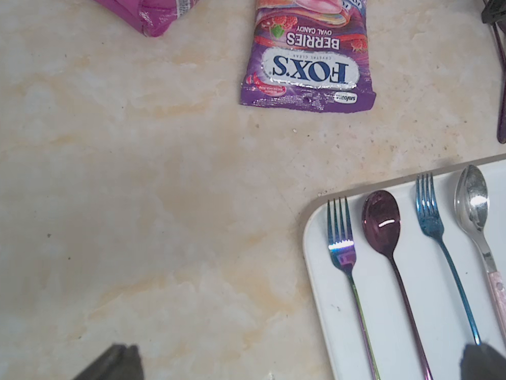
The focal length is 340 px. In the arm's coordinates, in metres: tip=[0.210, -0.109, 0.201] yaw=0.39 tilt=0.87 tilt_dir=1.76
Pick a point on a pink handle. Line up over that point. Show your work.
Pink handle: pixel (500, 297)
Going straight down, the gripper lands at: (230, 315)
Gap right in the image ≈ 0.241 m
Gap up in the image ≈ 0.010 m
Image right, in the arm's axes = (cos(yaw), sin(yaw)) = (cos(0.39), sin(0.39)) = (0.925, 0.380)
Image up, in the arm's axes = (-sin(yaw), cos(yaw)) = (-0.380, 0.925)
Move = gap right × image right + gap up × image up = 0.241 × (0.925, 0.380) + 0.010 × (-0.380, 0.925) = (0.219, 0.101) m
New position = tip + move = (0.210, -0.109) + (0.219, 0.101) = (0.429, -0.008) m
Length of the move = √(0.219² + 0.101²) = 0.241 m
Lined up already (within 0.02 m)? 0.241 ≥ 0.02, so no
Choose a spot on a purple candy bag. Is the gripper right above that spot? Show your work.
Purple candy bag: pixel (310, 57)
Going straight down, the gripper lands at: (230, 315)
Gap right in the image ≈ 0.061 m
Gap up in the image ≈ 0.209 m
Image right, in the arm's axes = (cos(yaw), sin(yaw)) = (cos(0.39), sin(0.39)) = (0.925, 0.380)
Image up, in the arm's axes = (-sin(yaw), cos(yaw)) = (-0.380, 0.925)
Move = gap right × image right + gap up × image up = 0.061 × (0.925, 0.380) + 0.209 × (-0.380, 0.925) = (-0.023, 0.217) m
New position = tip + move = (0.210, -0.109) + (-0.023, 0.217) = (0.187, 0.108) m
Length of the move = √((-0.023)² + 0.217²) = 0.218 m
Lined up (within 0.02 m)? 0.218 ≥ 0.02, so no
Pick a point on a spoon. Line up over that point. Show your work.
Spoon: pixel (381, 212)
Going straight down, the gripper lands at: (230, 315)
Gap right in the image ≈ 0.124 m
Gap up in the image ≈ 0.076 m
Image right, in the arm's axes = (cos(yaw), sin(yaw)) = (cos(0.39), sin(0.39)) = (0.925, 0.380)
Image up, in the arm's axes = (-sin(yaw), cos(yaw)) = (-0.380, 0.925)
Move = gap right × image right + gap up × image up = 0.124 × (0.925, 0.380) + 0.076 × (-0.380, 0.925) = (0.086, 0.117) m
New position = tip + move = (0.210, -0.109) + (0.086, 0.117) = (0.296, 0.008) m
Length of the move = √(0.086² + 0.117²) = 0.145 m
Lined up already (within 0.02 m)? 0.145 ≥ 0.02, so no
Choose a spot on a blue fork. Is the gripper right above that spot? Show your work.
Blue fork: pixel (425, 199)
Going straight down, the gripper lands at: (230, 315)
Gap right in the image ≈ 0.179 m
Gap up in the image ≈ 0.092 m
Image right, in the arm's axes = (cos(yaw), sin(yaw)) = (cos(0.39), sin(0.39)) = (0.925, 0.380)
Image up, in the arm's axes = (-sin(yaw), cos(yaw)) = (-0.380, 0.925)
Move = gap right × image right + gap up × image up = 0.179 × (0.925, 0.380) + 0.092 × (-0.380, 0.925) = (0.131, 0.153) m
New position = tip + move = (0.210, -0.109) + (0.131, 0.153) = (0.341, 0.044) m
Length of the move = √(0.131² + 0.153²) = 0.201 m
Lined up (within 0.02 m)? 0.201 ≥ 0.02, so no
